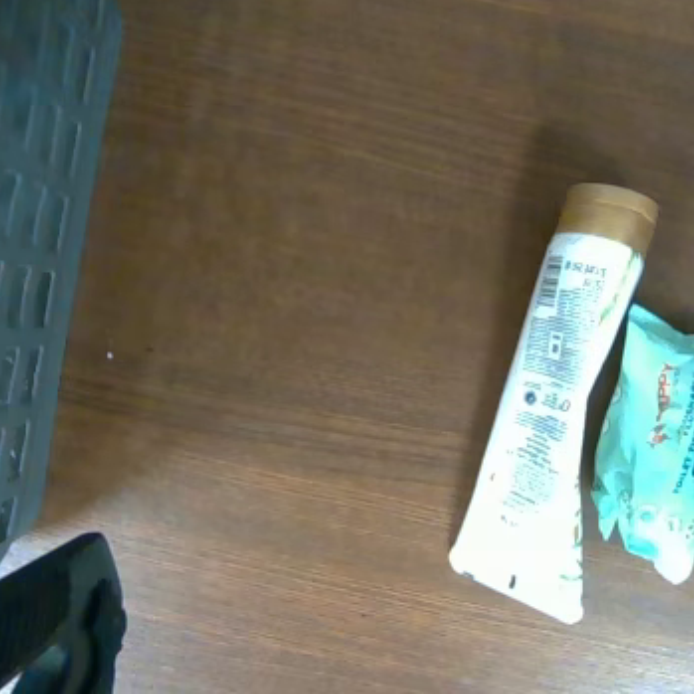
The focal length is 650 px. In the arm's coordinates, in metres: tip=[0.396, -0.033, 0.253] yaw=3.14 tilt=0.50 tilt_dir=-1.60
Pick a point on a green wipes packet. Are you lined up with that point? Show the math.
Green wipes packet: at (693, 376)
Where the gripper would land: (433, 418)
Offset right in the picture ≈ 0.129 m
Offset up in the picture ≈ 0.024 m
Picture right, in the arm's axes = (cos(yaw), sin(yaw)) = (cos(3.14), sin(3.14)) = (-1.000, 0.002)
Picture up, in the arm's axes = (-sin(yaw), cos(yaw)) = (-0.002, -1.000)
Move = offset right × picture right + offset up × picture up = 0.129 × (-1.000, 0.002) + 0.024 × (-0.002, -1.000) = (-0.129, -0.024) m
Target = tip + move = (0.396, -0.033) + (-0.129, -0.024) = (0.267, -0.057) m
Length of the move = √((-0.129)² + (-0.024)²) = 0.131 m
Lined up (within 0.02 m)? 0.131 ≥ 0.02, so no
